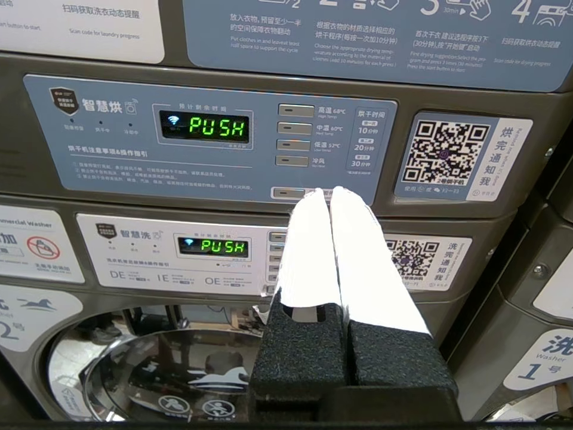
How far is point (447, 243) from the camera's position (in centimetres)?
40.3

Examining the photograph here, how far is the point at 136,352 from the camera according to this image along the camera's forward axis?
55.7 cm

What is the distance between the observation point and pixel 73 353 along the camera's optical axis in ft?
1.82

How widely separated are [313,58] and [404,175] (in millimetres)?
134

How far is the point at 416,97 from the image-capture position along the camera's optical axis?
295 millimetres

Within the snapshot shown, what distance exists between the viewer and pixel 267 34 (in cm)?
26.4

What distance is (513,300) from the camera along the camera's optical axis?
1.531ft

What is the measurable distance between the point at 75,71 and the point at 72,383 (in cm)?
51.4

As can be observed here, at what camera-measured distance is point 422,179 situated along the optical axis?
1.146 feet

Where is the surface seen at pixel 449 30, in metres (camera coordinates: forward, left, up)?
(0.263, -0.112, 0.127)

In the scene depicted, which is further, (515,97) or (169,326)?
(169,326)

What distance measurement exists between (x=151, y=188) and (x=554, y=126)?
35.0 cm

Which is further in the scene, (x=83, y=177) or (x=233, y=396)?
(x=233, y=396)

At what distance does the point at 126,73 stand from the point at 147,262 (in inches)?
7.86

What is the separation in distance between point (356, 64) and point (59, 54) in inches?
8.25

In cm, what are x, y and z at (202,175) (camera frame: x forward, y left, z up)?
(33.6, 7.1, 3.4)

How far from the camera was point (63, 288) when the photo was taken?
448mm

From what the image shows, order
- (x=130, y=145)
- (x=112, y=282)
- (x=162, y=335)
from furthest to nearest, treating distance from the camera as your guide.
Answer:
1. (x=162, y=335)
2. (x=112, y=282)
3. (x=130, y=145)

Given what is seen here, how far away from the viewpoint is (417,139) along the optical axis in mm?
323

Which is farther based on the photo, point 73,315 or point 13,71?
point 73,315

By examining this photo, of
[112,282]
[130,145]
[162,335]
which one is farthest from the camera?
[162,335]

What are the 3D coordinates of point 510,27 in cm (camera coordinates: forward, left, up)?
(26.4, -15.5, 13.0)

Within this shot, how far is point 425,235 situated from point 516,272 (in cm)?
15.2
